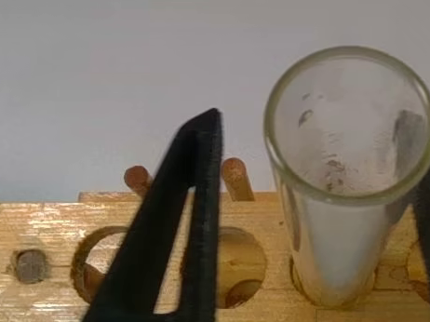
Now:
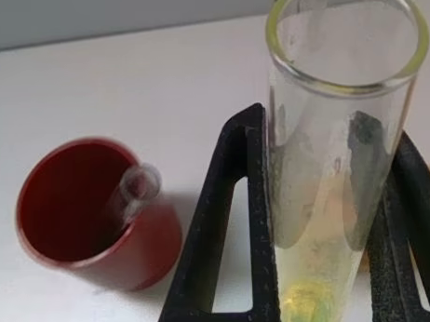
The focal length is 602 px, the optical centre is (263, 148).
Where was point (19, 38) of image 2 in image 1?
out of view
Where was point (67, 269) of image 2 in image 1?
out of view
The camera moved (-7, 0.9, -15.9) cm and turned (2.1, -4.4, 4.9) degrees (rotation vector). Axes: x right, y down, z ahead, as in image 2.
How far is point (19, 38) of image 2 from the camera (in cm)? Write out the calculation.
Match in image 1: out of view, so can't triangulate
Depth by eye ≈ 53.0 cm
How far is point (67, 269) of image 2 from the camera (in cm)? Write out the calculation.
Match in image 1: out of view, so can't triangulate
Depth by eye ≈ 34.1 cm
